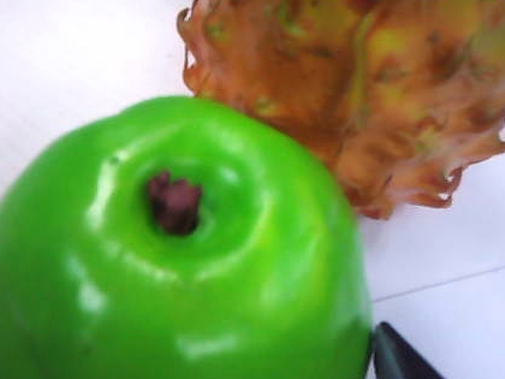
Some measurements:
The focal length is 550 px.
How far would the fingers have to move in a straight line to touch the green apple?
about 24 millimeters

